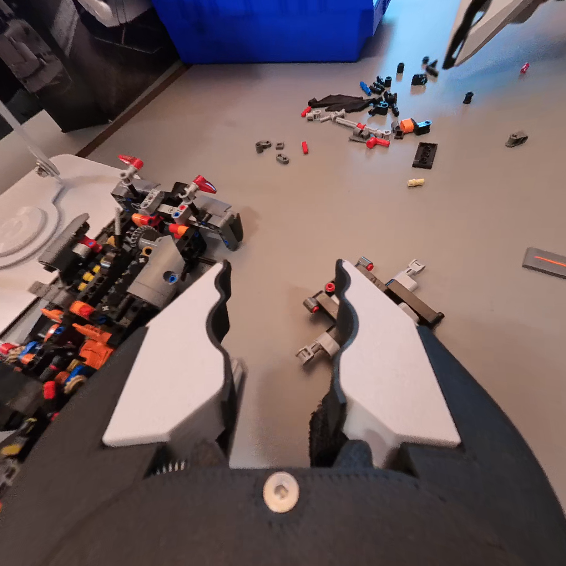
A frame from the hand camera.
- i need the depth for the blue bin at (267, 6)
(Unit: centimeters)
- It's about 34.6 centimeters away.
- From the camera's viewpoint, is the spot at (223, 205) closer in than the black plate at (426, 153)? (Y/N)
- Y
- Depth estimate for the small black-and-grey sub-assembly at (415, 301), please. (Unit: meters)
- I'd say 0.177 meters.
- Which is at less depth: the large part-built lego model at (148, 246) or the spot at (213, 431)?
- The closer one is the spot at (213, 431).
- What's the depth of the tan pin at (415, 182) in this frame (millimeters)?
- The camera is 244 millimeters from the tan pin at (415, 182).
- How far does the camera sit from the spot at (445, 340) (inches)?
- Looks like 7.0 inches.
